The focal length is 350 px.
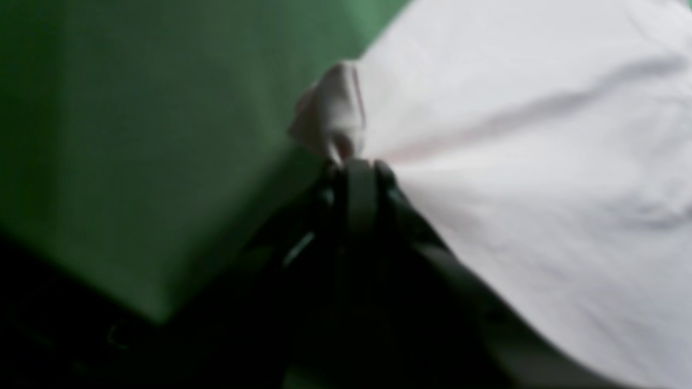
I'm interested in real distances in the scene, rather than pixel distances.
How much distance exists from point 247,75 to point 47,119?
9.6 cm

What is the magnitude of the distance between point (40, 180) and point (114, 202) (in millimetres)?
31

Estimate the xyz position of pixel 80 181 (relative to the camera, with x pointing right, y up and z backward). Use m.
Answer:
(-0.121, 0.006, -0.158)

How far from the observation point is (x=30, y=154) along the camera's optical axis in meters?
0.154

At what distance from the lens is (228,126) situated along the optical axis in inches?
7.32

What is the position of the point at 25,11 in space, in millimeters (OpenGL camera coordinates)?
(-155, 89, -168)

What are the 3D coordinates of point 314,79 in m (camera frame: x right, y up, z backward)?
(-0.019, 0.069, -0.210)

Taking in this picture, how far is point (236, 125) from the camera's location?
18.8cm

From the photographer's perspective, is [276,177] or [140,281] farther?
[276,177]

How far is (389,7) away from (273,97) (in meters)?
0.112

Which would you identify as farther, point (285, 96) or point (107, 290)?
point (285, 96)

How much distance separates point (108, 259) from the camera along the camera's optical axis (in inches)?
6.05

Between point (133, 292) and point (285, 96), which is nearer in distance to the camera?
point (133, 292)

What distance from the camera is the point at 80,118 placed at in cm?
16.4

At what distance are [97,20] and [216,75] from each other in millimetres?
62

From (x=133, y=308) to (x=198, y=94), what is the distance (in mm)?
109

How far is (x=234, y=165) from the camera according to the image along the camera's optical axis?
182 millimetres

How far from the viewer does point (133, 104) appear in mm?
173

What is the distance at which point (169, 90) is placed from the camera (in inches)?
7.13

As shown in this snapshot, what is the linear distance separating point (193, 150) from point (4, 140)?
77mm

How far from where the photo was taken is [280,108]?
0.198 meters
